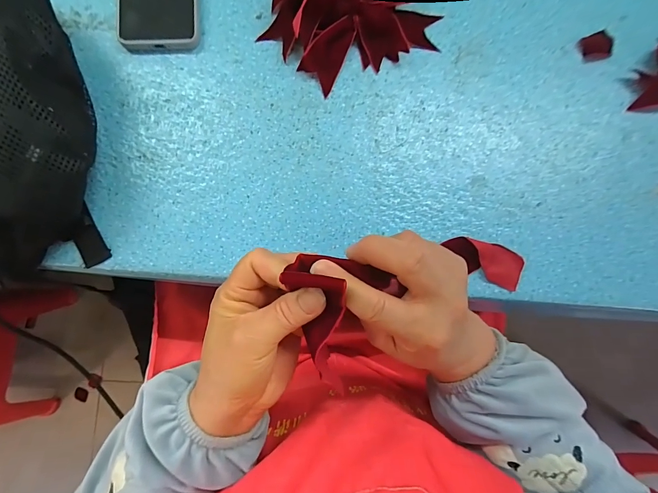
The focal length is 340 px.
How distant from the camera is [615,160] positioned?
1.113ft

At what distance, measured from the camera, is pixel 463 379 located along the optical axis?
25.6cm

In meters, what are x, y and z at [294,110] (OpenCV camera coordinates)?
(-0.034, -0.135, 0.340)

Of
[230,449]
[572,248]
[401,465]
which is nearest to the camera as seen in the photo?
[401,465]

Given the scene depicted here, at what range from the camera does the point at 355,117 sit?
340 millimetres

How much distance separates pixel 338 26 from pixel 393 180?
15.7 cm

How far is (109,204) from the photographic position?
1.068 ft

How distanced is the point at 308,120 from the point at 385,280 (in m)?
0.199

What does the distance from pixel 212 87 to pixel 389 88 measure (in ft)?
0.575

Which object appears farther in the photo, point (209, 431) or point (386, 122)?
point (386, 122)

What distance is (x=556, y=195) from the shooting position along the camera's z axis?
33.5 centimetres

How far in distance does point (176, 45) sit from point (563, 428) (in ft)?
1.570

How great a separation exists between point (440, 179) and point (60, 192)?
13.10 inches

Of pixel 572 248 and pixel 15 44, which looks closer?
pixel 15 44

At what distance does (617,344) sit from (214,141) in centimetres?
131.4

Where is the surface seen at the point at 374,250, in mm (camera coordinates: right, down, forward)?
(27, 2, 203)

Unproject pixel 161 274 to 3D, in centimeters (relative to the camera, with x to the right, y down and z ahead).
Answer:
(-15.8, 2.6, 32.5)

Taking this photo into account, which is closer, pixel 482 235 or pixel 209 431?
pixel 209 431

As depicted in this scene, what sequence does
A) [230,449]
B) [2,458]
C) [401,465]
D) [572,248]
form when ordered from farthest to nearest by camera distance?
[2,458] > [572,248] > [230,449] > [401,465]

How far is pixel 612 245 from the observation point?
0.330 meters

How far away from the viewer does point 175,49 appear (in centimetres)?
34.0

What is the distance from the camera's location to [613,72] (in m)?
0.347

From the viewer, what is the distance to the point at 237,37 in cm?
34.5
